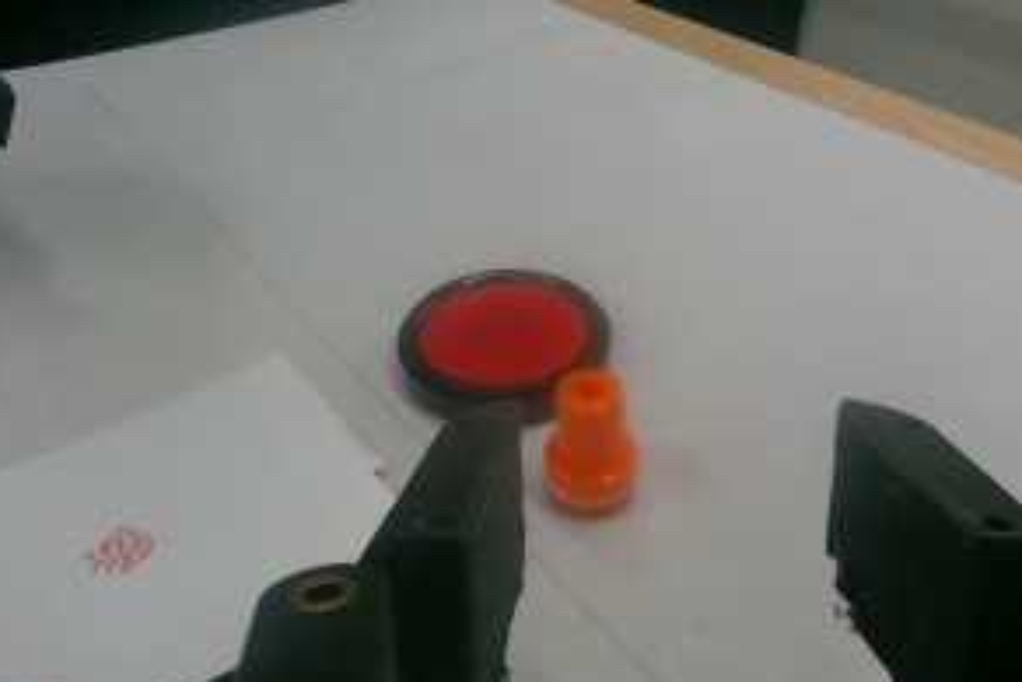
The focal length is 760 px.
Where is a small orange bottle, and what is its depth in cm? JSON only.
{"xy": [589, 445], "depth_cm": 19.6}
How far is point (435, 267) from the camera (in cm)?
29.7
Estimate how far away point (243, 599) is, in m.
0.190
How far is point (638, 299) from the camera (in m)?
0.283
